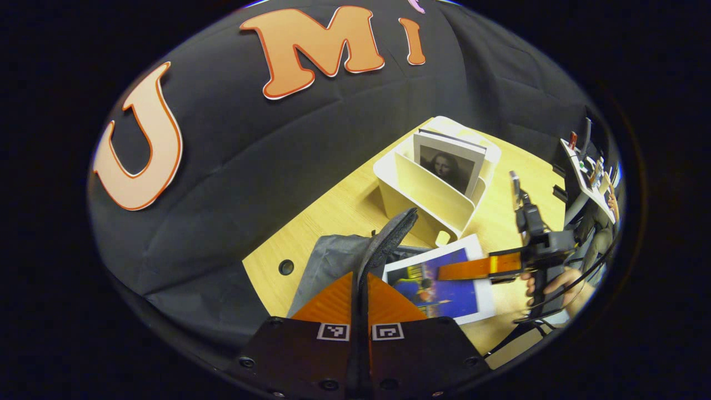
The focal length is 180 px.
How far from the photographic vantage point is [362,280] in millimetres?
120

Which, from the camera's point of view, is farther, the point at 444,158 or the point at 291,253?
the point at 291,253

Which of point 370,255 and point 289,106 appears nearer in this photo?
point 370,255

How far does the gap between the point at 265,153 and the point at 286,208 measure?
22.6cm

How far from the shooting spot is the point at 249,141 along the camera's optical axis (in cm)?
30.3

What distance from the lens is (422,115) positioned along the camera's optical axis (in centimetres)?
73.9

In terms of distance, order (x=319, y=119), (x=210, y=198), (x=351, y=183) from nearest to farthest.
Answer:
(x=210, y=198) < (x=319, y=119) < (x=351, y=183)

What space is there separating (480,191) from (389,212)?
0.26 metres

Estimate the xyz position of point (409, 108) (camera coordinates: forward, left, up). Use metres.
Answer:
(0.624, -0.235, 0.456)

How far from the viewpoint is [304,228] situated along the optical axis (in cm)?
55.4

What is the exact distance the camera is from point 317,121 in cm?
39.5

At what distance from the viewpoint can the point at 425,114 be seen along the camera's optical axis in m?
0.75

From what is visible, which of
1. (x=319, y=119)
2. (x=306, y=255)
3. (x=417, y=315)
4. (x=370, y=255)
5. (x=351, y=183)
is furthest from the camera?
(x=351, y=183)

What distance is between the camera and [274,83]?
24.9 centimetres

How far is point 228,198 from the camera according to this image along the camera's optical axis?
34.2 cm

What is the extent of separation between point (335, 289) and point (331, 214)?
0.46m

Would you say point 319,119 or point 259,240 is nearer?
point 319,119

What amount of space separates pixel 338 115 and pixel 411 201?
0.32 metres

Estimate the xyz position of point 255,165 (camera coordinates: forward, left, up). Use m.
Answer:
(0.351, 0.222, 0.096)

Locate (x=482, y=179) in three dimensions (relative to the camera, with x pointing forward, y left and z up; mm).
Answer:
(346, -313, 66)

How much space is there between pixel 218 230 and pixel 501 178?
3.035 ft

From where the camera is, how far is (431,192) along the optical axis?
40.2 cm

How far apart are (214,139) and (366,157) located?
0.53 meters
